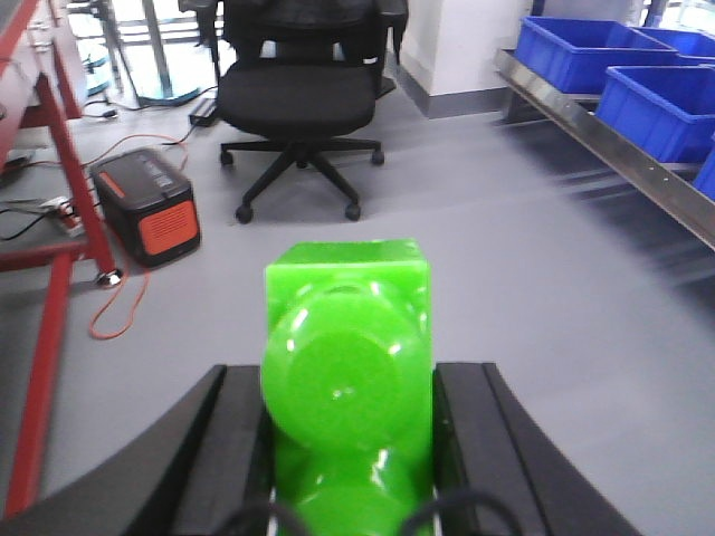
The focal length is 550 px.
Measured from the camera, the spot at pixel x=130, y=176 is 1.683 m away.
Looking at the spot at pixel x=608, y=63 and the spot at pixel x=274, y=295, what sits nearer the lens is the spot at pixel x=274, y=295.
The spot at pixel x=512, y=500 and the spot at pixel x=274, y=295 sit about 0.054 m from each other.
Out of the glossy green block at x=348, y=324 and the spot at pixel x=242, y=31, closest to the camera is the glossy green block at x=348, y=324.
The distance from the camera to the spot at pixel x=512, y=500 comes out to 0.074 m.
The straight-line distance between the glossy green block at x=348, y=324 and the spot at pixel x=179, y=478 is 0.034 m.
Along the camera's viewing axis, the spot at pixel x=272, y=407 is 0.093 m out.
